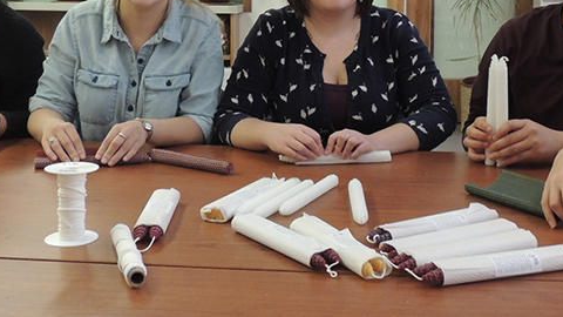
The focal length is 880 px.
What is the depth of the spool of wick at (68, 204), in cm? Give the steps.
Endpoints: (70, 161), (70, 247)
True size ≈ 13.2 cm
Size in the image = 247 − 161 = 86 px
Distance from the camera = focal length × true size ÷ size in the image = 880 × 13.2 ÷ 86 = 135.1 cm
